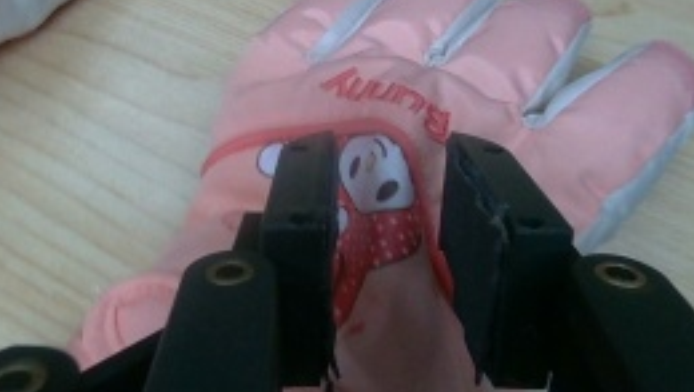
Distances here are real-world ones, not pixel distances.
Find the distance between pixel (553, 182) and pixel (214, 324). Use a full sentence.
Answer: The actual distance between pixel (553, 182) and pixel (214, 324) is close to 90 mm.
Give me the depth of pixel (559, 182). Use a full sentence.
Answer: The distance between the lens and pixel (559, 182) is 128 mm.
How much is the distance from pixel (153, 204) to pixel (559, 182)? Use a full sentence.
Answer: Taking depth into account, pixel (153, 204) and pixel (559, 182) are 105 mm apart.
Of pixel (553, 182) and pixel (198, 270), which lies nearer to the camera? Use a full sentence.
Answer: Comparing how far pixel (553, 182) and pixel (198, 270) are from the camera, the nearer is pixel (198, 270).
